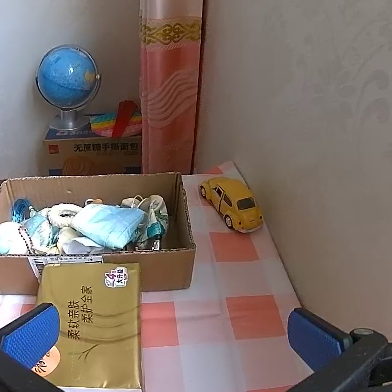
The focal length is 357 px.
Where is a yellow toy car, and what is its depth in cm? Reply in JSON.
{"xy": [232, 202], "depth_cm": 46.4}
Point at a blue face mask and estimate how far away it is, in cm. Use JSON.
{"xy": [109, 223], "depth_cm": 34.5}
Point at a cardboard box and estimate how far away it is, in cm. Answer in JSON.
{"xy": [15, 276], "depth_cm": 34.6}
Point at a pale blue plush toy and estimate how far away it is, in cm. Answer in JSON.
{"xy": [3, 240], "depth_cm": 32.6}
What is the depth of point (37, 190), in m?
0.434
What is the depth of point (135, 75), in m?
1.216
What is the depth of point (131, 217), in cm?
36.9
